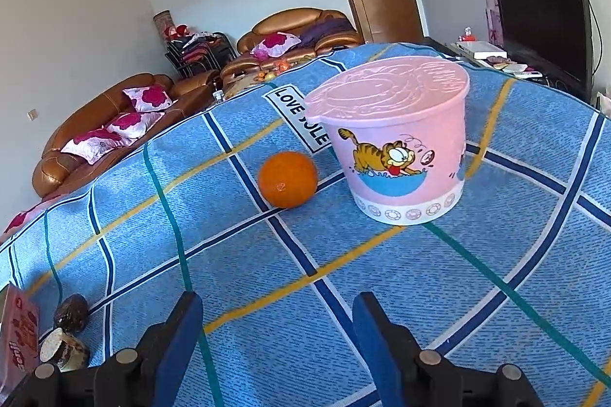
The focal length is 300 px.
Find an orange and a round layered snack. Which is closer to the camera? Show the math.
Orange: pixel (287, 179), depth ≈ 21.9 cm
Round layered snack: pixel (64, 351), depth ≈ 16.0 cm
Compare the depths: 16.0 < 21.9
Answer: round layered snack
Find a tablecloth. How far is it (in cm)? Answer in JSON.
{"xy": [280, 346], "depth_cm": 14.7}
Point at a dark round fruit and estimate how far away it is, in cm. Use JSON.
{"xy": [71, 312], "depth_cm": 19.7}
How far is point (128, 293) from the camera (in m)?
0.220
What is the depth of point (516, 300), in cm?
11.2
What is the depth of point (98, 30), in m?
2.460
